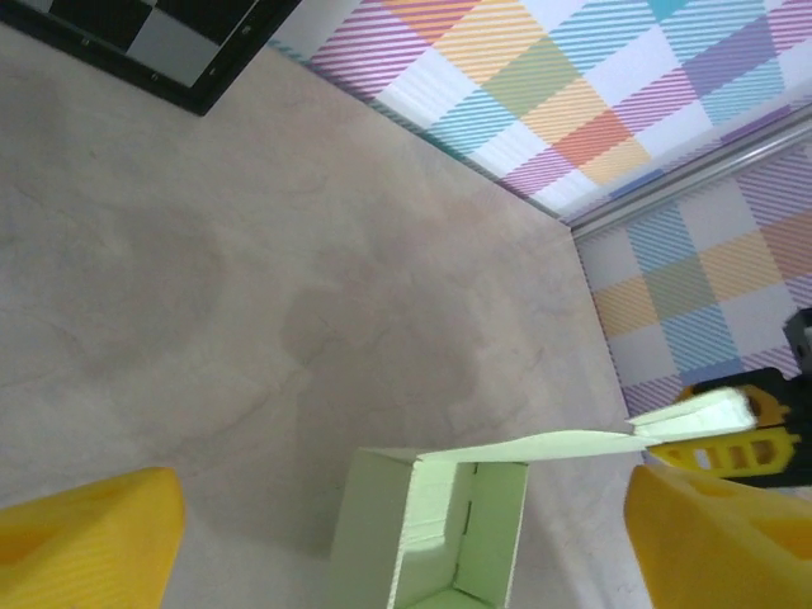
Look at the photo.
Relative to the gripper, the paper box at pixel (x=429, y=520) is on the right.
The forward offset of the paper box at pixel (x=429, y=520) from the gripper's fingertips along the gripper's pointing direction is 171 millimetres.
